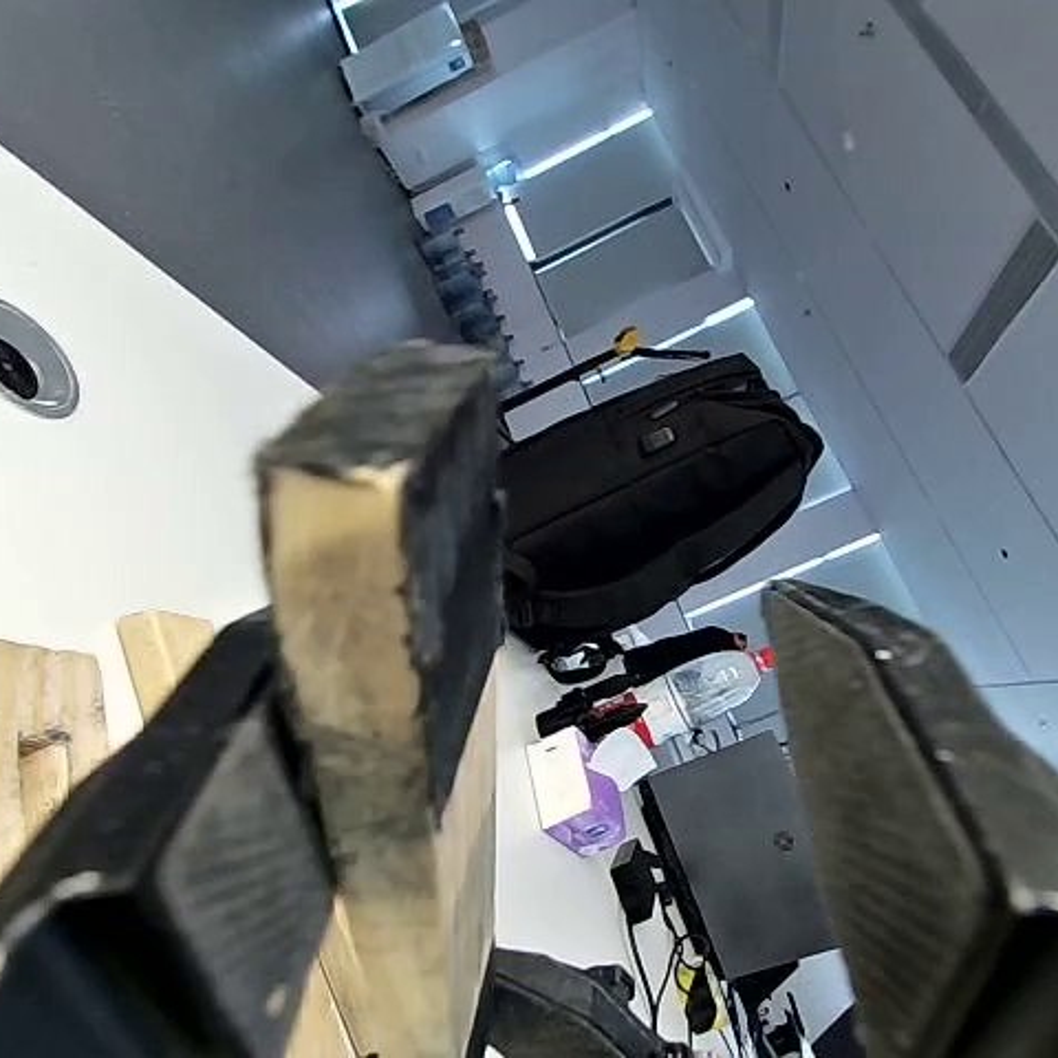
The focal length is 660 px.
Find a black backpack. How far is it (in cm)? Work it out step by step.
Location: (638, 497)
Endpoints: (607, 401), (689, 587)
Size in pixels = √((689 − 607)² + (587 − 401)²) = 203 px
Real size ≈ 25.2 cm
Distance from the camera = focal length × real size / size in pixels = 660 × 25.2 / 203 = 81.9 cm
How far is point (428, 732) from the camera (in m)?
0.06
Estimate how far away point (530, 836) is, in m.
0.67
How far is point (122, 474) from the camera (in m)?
0.33
